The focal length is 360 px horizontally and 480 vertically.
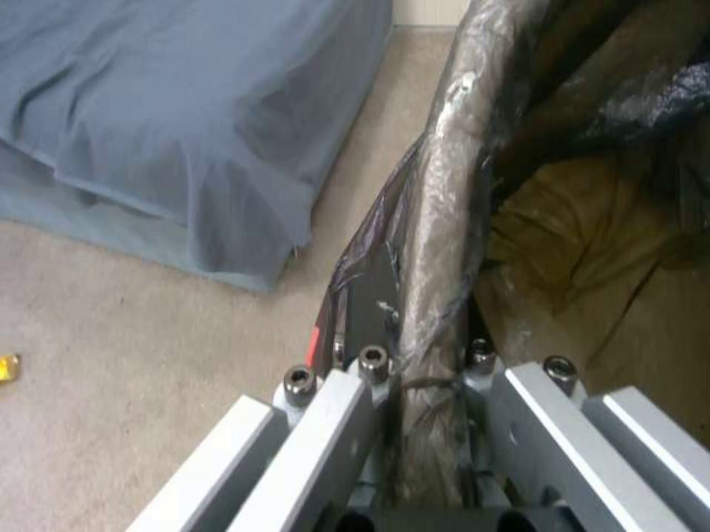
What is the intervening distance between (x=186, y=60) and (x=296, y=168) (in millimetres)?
177

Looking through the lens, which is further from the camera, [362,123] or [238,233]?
[362,123]

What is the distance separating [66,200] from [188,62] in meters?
0.416

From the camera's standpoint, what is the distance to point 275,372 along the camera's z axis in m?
0.569

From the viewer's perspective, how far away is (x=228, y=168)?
417 millimetres

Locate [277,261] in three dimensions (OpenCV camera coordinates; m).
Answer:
(-0.115, -0.011, 0.541)

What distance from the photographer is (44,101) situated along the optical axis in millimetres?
466

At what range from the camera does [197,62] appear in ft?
1.542

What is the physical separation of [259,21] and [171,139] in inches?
7.91

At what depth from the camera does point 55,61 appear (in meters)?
0.517

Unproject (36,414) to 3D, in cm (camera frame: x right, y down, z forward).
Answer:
(-53.6, 18.0, 60.3)

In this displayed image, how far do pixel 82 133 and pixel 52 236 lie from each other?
55.1cm

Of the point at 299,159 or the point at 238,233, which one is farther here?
the point at 299,159

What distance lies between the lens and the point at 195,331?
0.633 metres

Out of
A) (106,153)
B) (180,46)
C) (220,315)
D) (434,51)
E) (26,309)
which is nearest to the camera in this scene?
(106,153)

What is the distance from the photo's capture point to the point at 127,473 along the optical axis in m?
0.525

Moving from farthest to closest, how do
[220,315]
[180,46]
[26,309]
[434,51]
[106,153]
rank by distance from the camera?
[434,51] → [26,309] → [220,315] → [180,46] → [106,153]

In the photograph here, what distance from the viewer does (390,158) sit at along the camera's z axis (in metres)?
0.780

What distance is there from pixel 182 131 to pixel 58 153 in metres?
0.181

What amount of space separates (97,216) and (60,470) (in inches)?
13.38

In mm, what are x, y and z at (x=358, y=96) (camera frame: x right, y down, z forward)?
(7, -268, 737)

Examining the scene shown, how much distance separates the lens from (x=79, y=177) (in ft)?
1.508

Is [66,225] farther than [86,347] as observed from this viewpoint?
Yes
